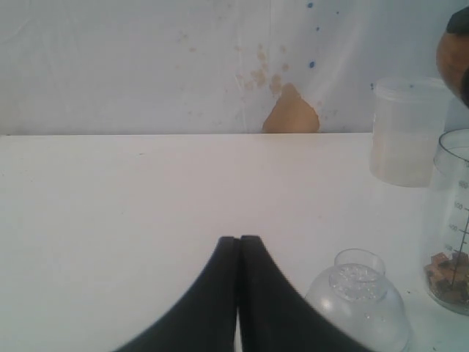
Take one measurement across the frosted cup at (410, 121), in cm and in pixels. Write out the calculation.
Real span ≈ 15.3 cm
Edge pixels: (407, 186), (413, 78)
Span in pixels = √((413 - 407)² + (186 - 78)²) = 108 px
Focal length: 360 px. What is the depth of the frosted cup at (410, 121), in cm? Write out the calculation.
Distance from the camera = focal length · real span / span in pixels = 360 · 15.3 / 108 = 51.0 cm
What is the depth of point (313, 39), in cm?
62.1
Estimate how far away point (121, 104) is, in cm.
70.9
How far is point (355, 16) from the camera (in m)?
0.597
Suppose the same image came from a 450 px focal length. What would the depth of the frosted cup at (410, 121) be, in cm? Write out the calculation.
Distance from the camera = focal length · real span / span in pixels = 450 · 15.3 / 108 = 63.8 cm
